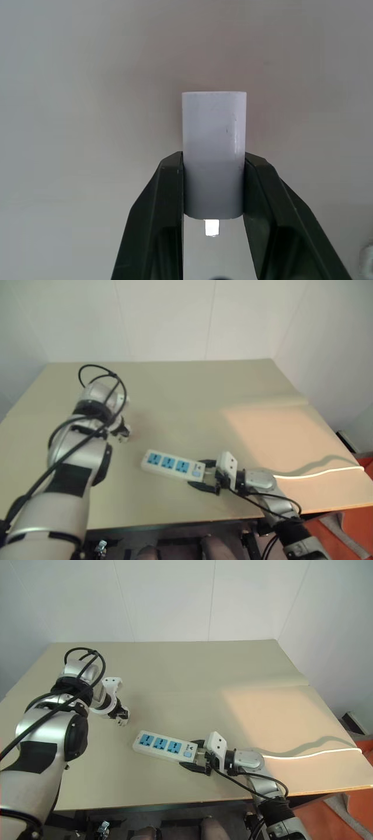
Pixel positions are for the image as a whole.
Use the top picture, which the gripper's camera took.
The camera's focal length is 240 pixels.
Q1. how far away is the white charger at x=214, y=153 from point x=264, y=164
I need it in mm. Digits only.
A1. 17

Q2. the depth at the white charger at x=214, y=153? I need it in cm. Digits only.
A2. 8.2

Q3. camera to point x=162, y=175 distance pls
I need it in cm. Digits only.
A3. 7.5

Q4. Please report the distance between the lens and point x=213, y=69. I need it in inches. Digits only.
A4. 3.9

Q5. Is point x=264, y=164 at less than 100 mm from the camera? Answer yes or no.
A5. Yes.

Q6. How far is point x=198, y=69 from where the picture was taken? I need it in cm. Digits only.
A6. 9.8

